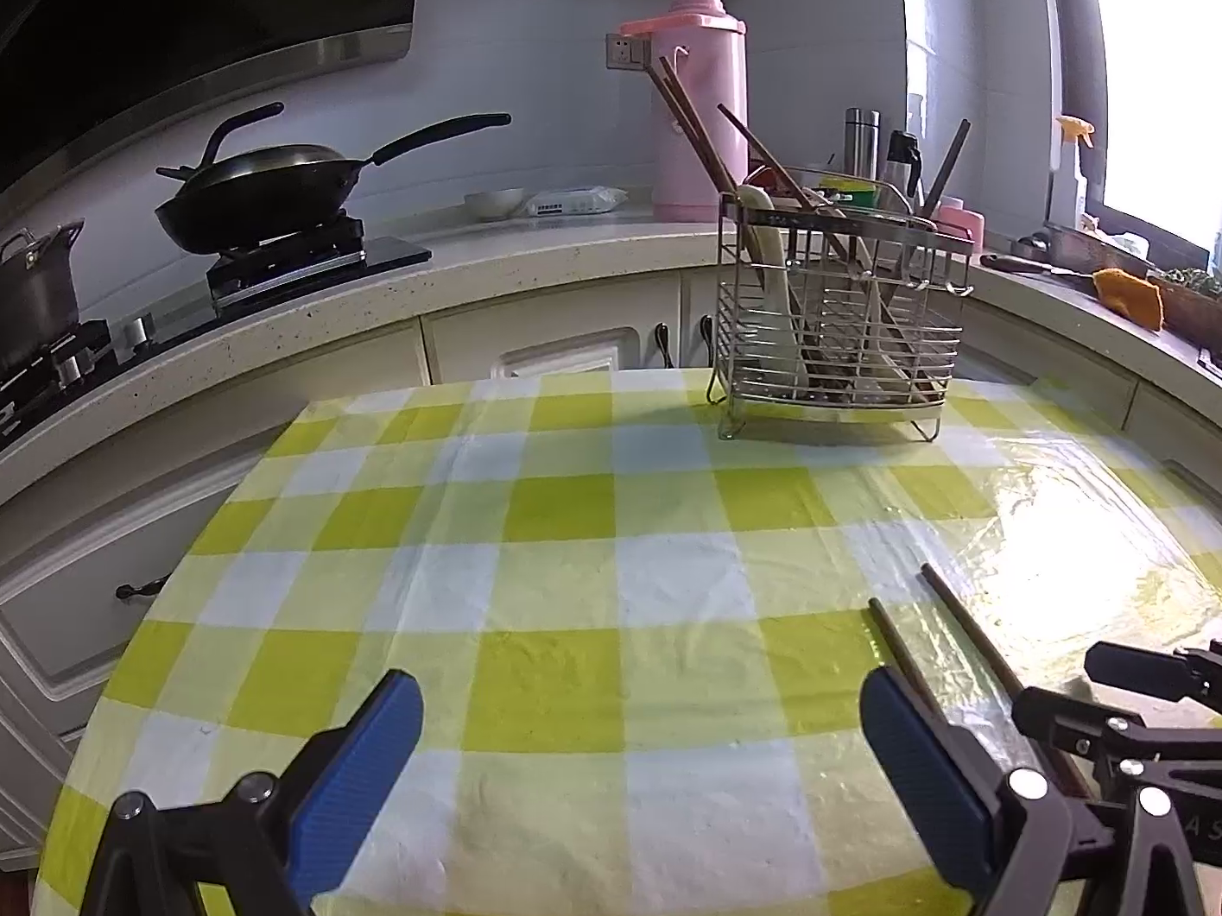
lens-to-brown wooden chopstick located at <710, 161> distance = 27.8 centimeters
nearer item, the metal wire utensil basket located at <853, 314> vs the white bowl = the metal wire utensil basket
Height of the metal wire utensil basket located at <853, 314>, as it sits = 14.3 centimeters
